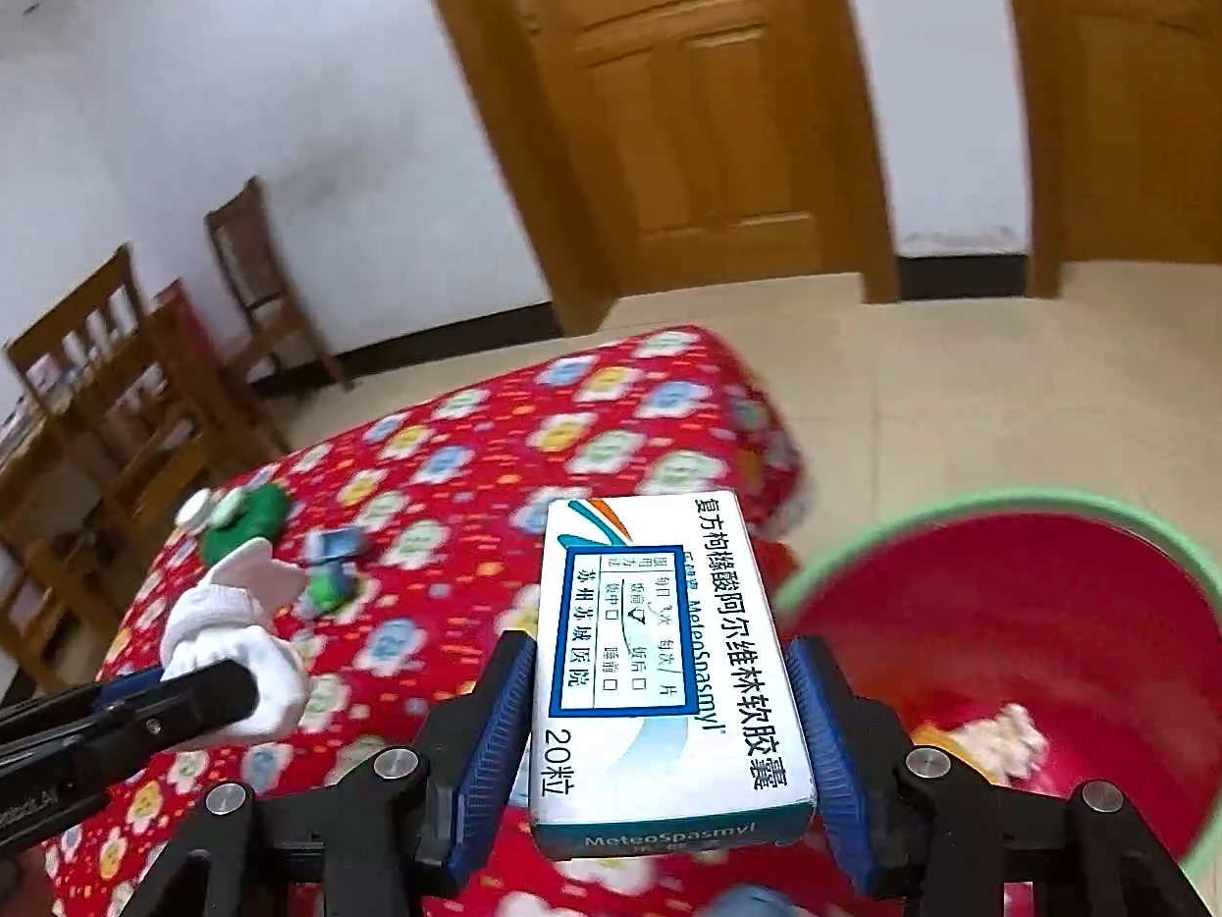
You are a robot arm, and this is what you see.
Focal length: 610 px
7 cm: is the medicine box wider than that? (yes/no)
no

How far away from the viewer does the medicine box sit? (in cm)
11.2

